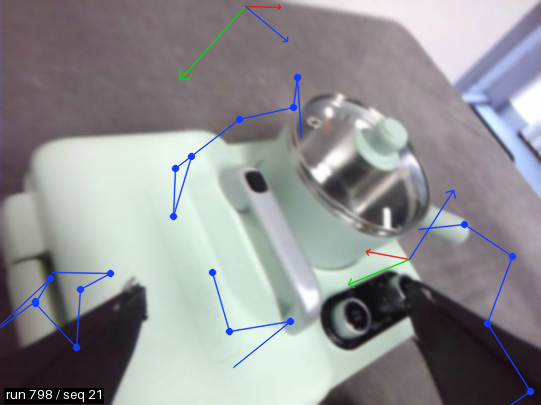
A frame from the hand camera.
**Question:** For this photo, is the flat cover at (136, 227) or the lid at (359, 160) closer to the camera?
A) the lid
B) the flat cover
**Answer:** B

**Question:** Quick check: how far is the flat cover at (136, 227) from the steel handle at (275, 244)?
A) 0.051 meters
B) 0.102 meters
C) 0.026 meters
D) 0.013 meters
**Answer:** B

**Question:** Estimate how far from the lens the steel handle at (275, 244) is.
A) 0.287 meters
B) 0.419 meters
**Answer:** A

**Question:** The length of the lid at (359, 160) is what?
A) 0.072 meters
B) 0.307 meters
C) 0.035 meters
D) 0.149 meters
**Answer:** D

